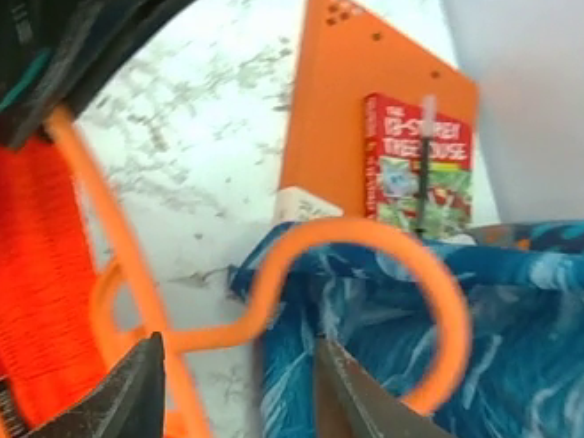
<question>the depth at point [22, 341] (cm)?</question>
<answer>25.5cm.</answer>
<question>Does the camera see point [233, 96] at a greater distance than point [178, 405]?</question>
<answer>Yes.</answer>
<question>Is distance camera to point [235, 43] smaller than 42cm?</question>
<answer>No.</answer>
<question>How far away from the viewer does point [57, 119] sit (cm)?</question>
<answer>20.3cm.</answer>
